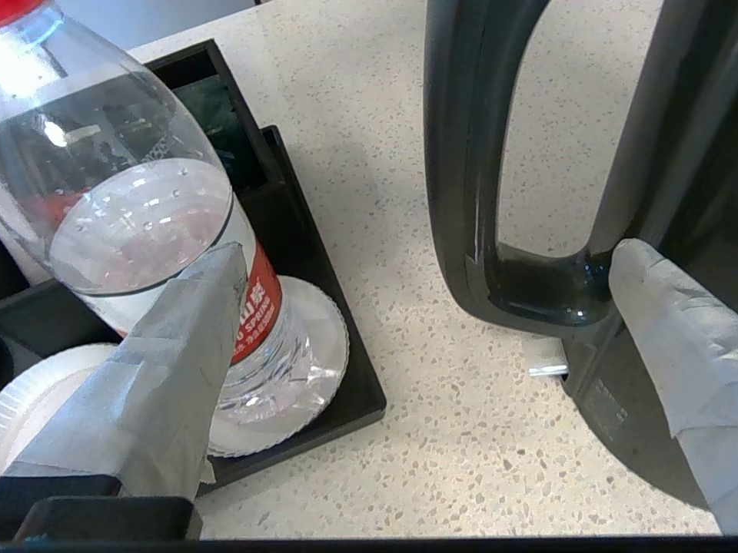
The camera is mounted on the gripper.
Q: Is the spot at (584, 140) nearer the camera than the spot at (686, 176), or is it the reverse?
A: It's the spot at (686, 176).
Q: What's the camera's distance to the tray bottle at (124, 192)? Roughly is fine.
A: It's 145 millimeters away.
Q: Tell me if the spot at (398, 182) is farther away than the spot at (673, 121). True or false?
A: True.
Q: hey which is further back, the spot at (469, 490) or the spot at (648, 249)
A: The spot at (469, 490) lies farther out.
Q: How much distance lies between the tray bottle at (124, 192) and the spot at (330, 190), point to point? Roughly is fine.
A: I'd say 220 millimeters.
